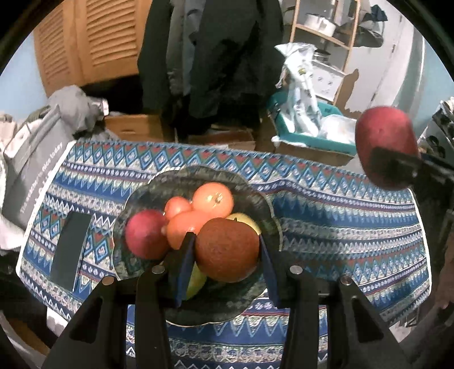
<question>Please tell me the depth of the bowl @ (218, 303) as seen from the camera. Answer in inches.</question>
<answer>I'd estimate 8.4in.</answer>
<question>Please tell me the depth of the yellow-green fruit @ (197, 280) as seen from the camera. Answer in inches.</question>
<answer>I'd estimate 7.5in.</answer>
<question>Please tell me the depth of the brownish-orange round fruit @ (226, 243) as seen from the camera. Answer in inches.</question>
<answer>I'd estimate 3.9in.</answer>
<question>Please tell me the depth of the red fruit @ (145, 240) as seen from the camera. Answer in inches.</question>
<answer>I'd estimate 8.1in.</answer>
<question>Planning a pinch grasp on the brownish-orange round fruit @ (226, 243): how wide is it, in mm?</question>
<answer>Approximately 40mm.</answer>
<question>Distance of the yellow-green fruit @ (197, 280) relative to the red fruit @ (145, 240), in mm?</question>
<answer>About 85mm, straight-line.</answer>
